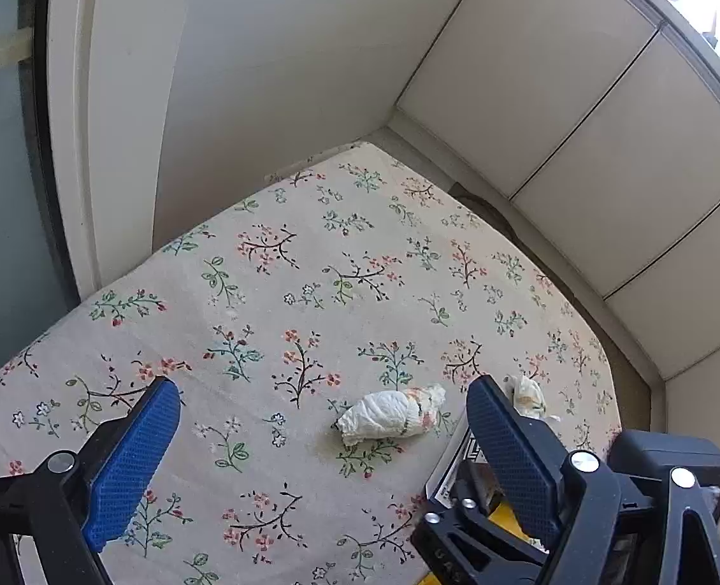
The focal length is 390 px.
Between point (122, 335) and the white wall at (262, 21), the one closer to the camera is point (122, 335).
The white wall at (262, 21) and point (248, 74) are 7.5cm apart.
The camera sees the big wad at (390, 416) at a depth of 25.8cm.
Looking through the camera, point (369, 567) is about 22.0cm away.
Point (338, 378) lies at a distance from the big wad at (390, 416) of about 5.1cm.
Point (248, 74) has a depth from the camera of 40.6cm.
When point (23, 109) and point (236, 44) are compared by camera distance, the farther is point (236, 44).
Point (369, 567) lies at a distance from point (23, 109) of about 33.4cm.
